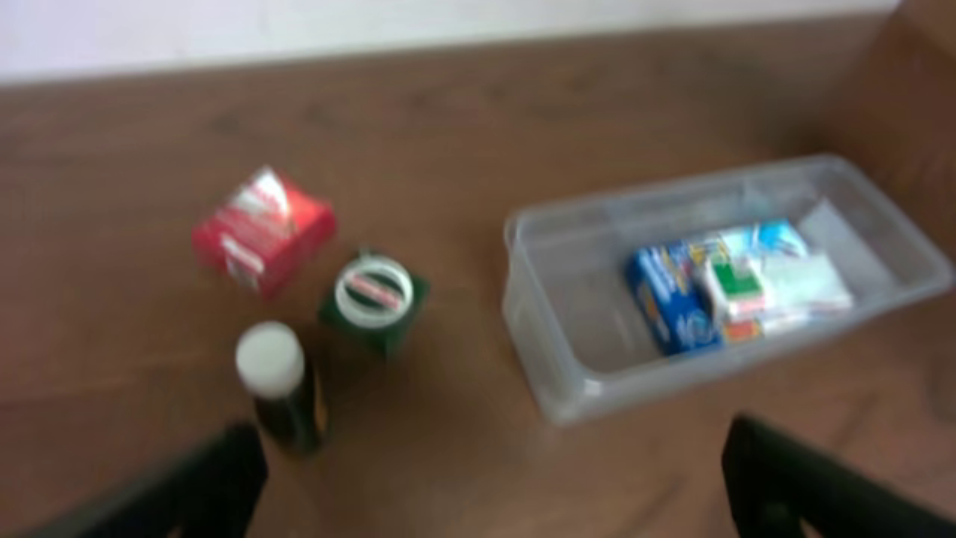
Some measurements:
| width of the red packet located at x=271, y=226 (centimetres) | 8.6 |
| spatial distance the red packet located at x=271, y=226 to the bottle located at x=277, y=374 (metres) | 0.174 |
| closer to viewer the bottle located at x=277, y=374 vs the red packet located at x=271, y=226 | bottle |
